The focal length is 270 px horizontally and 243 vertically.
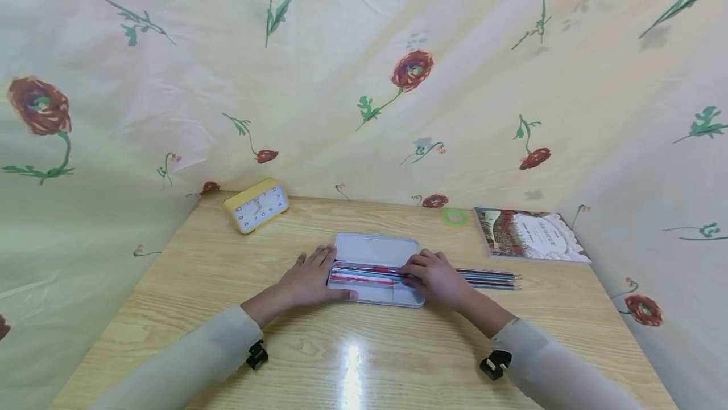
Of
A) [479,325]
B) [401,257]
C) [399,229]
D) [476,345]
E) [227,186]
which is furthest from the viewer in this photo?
[227,186]

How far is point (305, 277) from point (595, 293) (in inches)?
24.39

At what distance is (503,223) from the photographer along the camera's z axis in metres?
0.70

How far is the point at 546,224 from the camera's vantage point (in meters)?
0.70

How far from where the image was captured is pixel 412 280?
1.857ft

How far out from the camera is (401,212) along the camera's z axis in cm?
73.6

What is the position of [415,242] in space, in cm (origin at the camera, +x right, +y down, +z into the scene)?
(14.6, 10.1, 64.8)

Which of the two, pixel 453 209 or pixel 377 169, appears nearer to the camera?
pixel 377 169

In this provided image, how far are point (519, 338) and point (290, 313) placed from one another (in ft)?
1.29

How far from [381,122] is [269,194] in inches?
13.19

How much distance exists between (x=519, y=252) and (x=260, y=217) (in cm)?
63.4

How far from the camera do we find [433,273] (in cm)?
48.9

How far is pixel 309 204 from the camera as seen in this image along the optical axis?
762 mm

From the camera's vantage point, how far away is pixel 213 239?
658 millimetres

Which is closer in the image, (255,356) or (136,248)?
(255,356)

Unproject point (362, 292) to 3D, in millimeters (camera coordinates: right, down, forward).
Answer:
(15, 201, 559)

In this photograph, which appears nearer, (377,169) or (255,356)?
(255,356)

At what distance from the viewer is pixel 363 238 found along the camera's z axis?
2.145ft

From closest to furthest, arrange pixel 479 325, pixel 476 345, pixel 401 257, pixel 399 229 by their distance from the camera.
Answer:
pixel 479 325
pixel 476 345
pixel 401 257
pixel 399 229

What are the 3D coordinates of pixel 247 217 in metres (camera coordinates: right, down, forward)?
(-0.261, 0.033, 0.652)

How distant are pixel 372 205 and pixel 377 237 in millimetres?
130

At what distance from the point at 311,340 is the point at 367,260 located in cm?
20.6

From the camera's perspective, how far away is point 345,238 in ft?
2.15
